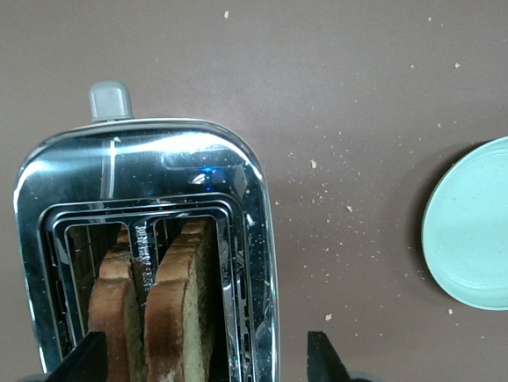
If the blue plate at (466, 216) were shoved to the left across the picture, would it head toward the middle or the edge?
The middle.
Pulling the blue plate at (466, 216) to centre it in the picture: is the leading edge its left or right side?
Left.
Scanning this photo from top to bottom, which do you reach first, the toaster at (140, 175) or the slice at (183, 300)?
The toaster.
